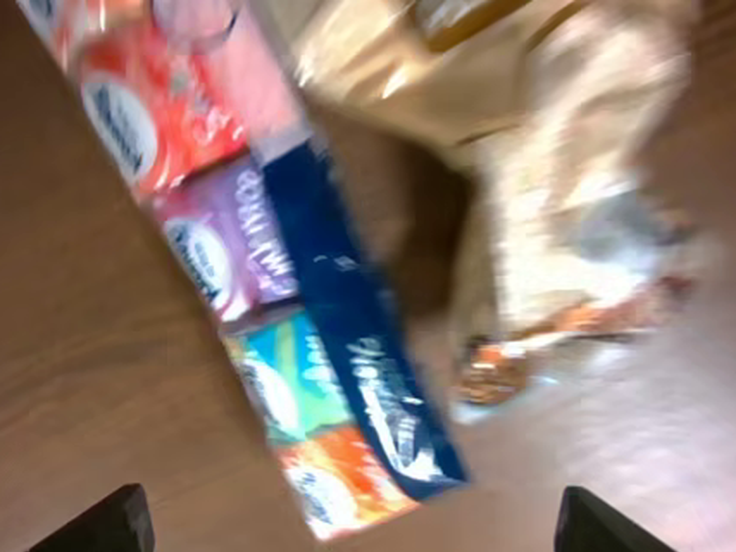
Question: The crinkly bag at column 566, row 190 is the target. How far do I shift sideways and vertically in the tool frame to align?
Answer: It's 8.4 centimeters right and 2.2 centimeters up in the gripper's frame.

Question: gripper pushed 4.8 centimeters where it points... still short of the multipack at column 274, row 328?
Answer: Yes.

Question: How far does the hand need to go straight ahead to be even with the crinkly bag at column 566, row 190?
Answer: 15.2 centimeters along the approach axis.

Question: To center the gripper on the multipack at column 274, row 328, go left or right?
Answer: Left, I think.

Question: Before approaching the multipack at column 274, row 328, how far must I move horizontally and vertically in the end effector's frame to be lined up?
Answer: In the gripper's own frame, pointing the fingers straight at the multipack at column 274, row 328 calls for a shift of 3.0 centimeters left and 2.1 centimeters down.

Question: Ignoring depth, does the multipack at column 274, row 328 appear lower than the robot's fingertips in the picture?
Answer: No.

